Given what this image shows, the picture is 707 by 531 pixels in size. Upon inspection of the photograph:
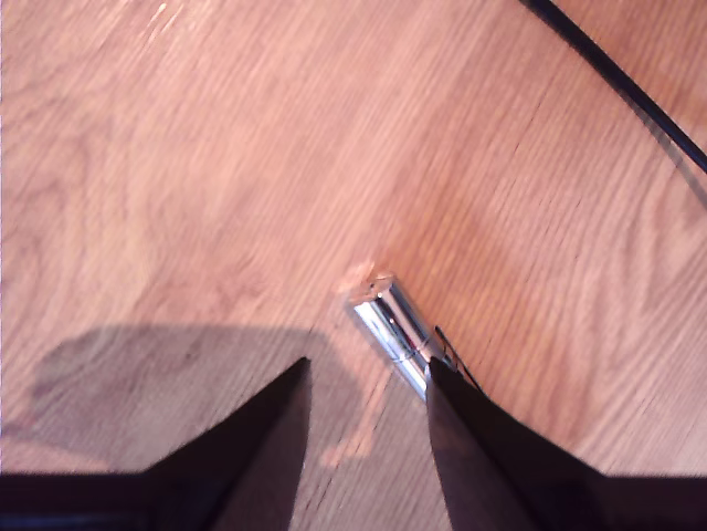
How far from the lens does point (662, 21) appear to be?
0.176 metres

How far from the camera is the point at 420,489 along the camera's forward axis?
0.177 m

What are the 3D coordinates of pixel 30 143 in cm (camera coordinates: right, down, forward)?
(-8.3, -3.1, 12.8)

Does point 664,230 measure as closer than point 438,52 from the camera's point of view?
No

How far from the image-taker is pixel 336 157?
151mm

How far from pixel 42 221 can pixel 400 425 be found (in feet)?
0.402

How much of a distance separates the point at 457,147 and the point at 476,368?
0.250 ft

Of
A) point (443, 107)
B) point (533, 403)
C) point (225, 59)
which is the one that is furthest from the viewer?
point (533, 403)

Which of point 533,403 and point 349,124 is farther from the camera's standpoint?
point 533,403

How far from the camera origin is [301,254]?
0.498 ft

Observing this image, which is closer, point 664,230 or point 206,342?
point 206,342

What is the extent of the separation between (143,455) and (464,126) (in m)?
0.139

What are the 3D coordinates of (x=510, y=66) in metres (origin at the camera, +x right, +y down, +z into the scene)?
(0.048, -0.064, 0.162)

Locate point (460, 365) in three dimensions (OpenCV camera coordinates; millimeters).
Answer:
(34, 35, 173)

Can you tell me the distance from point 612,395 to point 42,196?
0.203 metres

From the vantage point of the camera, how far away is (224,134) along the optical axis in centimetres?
14.1

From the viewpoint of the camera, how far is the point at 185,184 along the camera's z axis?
13.9cm

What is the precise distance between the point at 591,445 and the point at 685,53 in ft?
0.492

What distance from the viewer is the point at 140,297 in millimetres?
141

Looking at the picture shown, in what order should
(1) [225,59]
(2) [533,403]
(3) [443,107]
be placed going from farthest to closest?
1. (2) [533,403]
2. (3) [443,107]
3. (1) [225,59]

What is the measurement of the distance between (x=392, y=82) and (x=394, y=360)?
0.085m

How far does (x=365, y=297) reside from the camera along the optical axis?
0.155 metres

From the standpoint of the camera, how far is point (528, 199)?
6.76 inches
